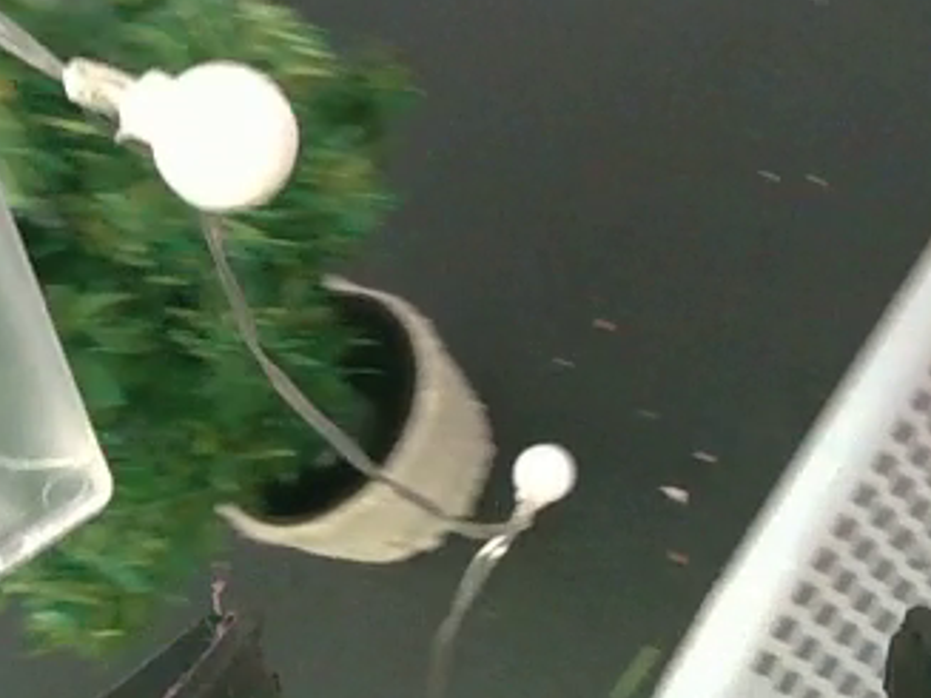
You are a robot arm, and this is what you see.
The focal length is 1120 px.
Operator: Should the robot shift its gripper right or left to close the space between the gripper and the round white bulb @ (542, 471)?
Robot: left
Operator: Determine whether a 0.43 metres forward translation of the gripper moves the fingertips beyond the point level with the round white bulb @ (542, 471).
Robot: yep
